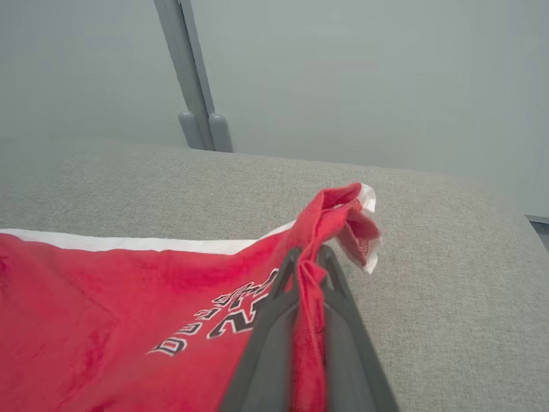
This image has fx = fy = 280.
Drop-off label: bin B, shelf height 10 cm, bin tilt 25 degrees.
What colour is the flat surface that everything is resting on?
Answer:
Light grey
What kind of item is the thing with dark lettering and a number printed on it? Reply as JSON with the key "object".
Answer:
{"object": "garment"}
What is the distance between the camera and the spot at x=421, y=167? Roughly is fine. Spell it out.
Answer:
Sixty-three centimetres.
Please tell me whether the spot at x=230, y=158 or the spot at x=456, y=148 is farther from the camera.
Answer:
The spot at x=456, y=148.
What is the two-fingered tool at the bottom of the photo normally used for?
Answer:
It is used for gripping and holding things.
Which of the two, the spot at x=290, y=28 or the spot at x=162, y=212, is further from the camera?
Answer:
The spot at x=290, y=28.
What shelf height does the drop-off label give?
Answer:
The label gives a shelf height of 10 cm.
The spot at x=418, y=225 or the cloth at x=82, y=297: which one is farther away from the camera?
Answer:
The spot at x=418, y=225.
